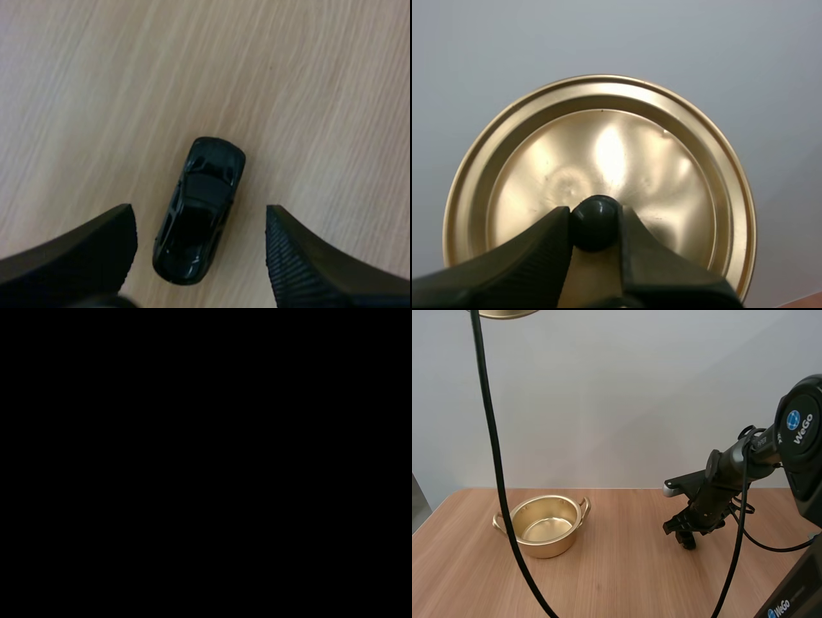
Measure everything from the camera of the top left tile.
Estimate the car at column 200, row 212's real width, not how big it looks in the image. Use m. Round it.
0.03 m.
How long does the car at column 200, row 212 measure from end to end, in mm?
68 mm.
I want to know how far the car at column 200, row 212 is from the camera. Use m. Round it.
0.12 m.
